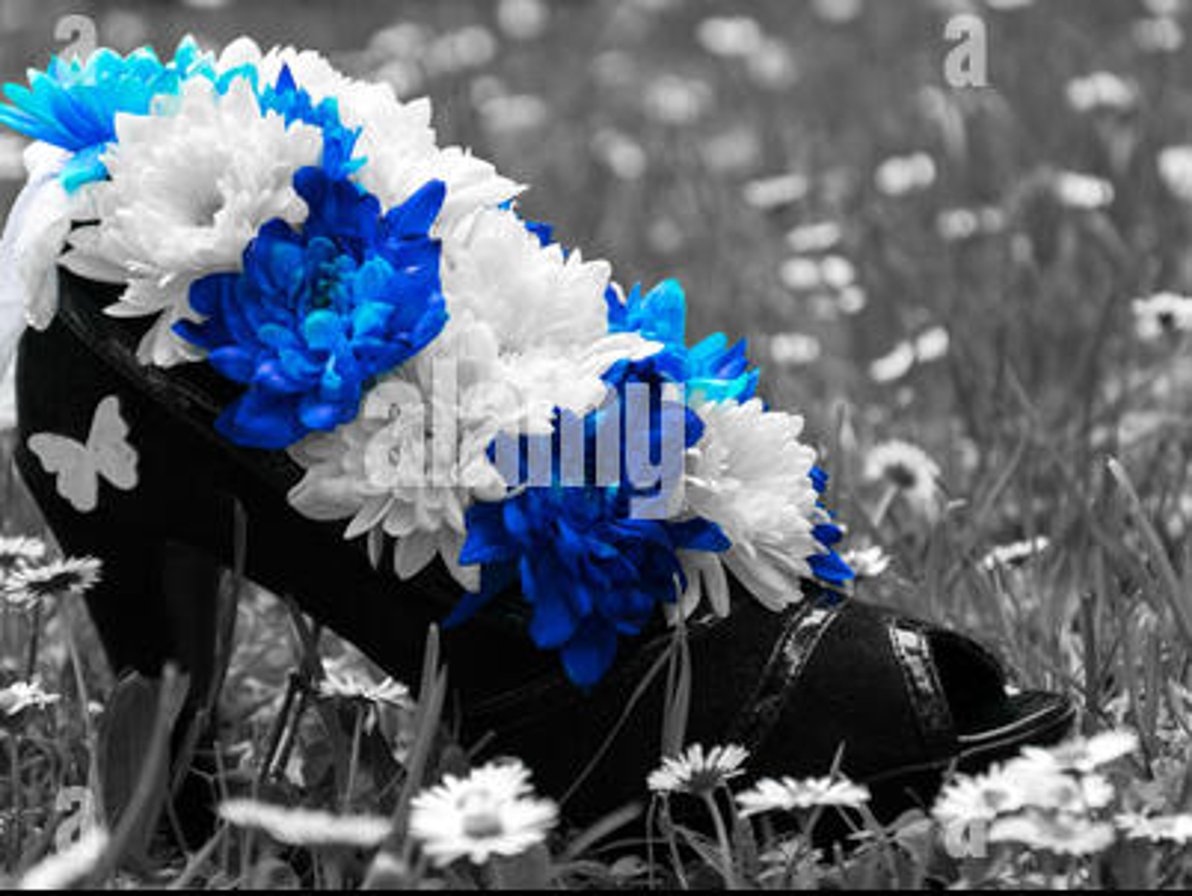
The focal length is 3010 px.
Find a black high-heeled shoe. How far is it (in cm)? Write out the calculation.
Location: (490, 657)
Edge pixels: (19, 461), (1051, 737)
Size in pixels = √((1051 − 19)² + (737 − 461)²) = 1068 px
True size ≈ 22.2 cm
Depth = focal length × true size / size in pixels = 3010 × 22.2 / 1068 = 62.6 cm
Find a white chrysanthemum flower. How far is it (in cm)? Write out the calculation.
Location: (386, 134)
Edge pixels: (238, 40), (496, 206)
Size in pixels = √((496 − 238)² + (206 − 40)²) = 307 px
True size ≈ 6.6 cm
Depth = focal length × true size / size in pixels = 3010 × 6.6 / 307 = 64.7 cm
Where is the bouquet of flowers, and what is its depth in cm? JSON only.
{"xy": [398, 342], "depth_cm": 61.6}
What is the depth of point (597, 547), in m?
0.610
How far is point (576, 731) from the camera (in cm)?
62.0
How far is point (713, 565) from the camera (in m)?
0.622
